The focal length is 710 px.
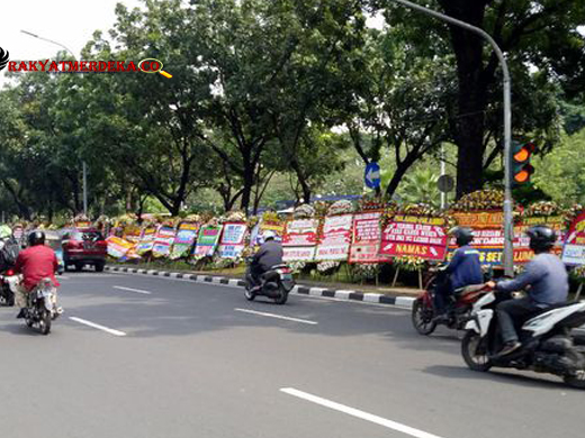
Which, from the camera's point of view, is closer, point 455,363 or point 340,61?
point 455,363

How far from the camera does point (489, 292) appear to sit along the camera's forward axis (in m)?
7.89

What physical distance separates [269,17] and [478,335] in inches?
723

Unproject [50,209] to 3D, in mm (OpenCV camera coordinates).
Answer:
(-17683, -697, 51812)

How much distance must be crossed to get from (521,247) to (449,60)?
1123 centimetres

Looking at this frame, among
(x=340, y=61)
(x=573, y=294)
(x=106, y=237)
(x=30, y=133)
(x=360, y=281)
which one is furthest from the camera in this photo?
(x=30, y=133)

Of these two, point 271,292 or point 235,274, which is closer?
point 271,292

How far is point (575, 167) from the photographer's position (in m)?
39.0

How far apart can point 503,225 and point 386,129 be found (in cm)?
1276

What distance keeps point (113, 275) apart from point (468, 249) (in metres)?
17.5

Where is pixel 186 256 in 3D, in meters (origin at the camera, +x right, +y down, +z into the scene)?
(-4.04, 1.43, 27.09)

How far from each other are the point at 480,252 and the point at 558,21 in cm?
723

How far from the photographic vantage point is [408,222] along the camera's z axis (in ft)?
56.7

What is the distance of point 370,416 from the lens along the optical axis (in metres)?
5.63

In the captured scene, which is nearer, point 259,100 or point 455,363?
point 455,363

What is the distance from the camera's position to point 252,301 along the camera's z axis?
15.2m

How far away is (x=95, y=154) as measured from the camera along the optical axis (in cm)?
3217

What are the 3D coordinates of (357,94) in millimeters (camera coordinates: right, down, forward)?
(2261, -4346, 24968)

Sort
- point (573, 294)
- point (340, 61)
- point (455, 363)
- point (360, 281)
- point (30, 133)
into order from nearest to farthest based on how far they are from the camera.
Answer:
point (455, 363) < point (573, 294) < point (360, 281) < point (340, 61) < point (30, 133)

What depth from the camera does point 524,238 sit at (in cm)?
1471

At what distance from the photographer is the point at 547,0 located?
17455 millimetres

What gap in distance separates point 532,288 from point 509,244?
6.88 meters

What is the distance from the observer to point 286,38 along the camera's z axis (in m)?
22.6
